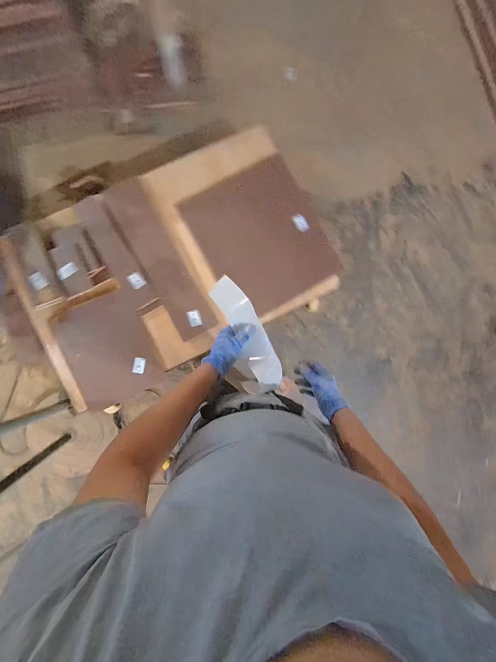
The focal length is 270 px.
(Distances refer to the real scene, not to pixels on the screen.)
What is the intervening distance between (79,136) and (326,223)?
4.023 ft

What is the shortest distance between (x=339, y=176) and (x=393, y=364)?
1.10m

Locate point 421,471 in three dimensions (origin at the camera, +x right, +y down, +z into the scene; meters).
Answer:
(0.835, 0.674, 1.315)

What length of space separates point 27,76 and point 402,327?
6.085ft

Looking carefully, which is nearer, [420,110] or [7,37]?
[7,37]

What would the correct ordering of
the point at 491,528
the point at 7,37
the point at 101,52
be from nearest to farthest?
the point at 7,37
the point at 101,52
the point at 491,528

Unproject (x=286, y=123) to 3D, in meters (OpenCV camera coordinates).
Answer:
(0.205, -1.109, 1.461)

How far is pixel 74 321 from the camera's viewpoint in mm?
1046

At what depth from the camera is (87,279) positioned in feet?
3.38

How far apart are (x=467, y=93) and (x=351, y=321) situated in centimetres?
120.4

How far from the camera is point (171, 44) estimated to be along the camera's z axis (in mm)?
1190

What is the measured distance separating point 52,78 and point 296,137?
1115mm

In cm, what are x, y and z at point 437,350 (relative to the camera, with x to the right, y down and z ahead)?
(88.4, 9.2, 127.9)

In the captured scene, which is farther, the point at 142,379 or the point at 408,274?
the point at 408,274

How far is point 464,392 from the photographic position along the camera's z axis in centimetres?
128.7

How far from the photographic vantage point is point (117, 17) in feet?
3.52

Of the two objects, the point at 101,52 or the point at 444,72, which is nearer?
the point at 101,52

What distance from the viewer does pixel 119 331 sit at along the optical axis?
1102mm

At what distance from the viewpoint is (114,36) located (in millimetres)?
1105

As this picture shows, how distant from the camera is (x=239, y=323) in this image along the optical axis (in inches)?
21.85

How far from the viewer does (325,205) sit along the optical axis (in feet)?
4.60

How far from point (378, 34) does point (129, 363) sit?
6.065ft

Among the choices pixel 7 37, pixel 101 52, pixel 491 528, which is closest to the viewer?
pixel 7 37
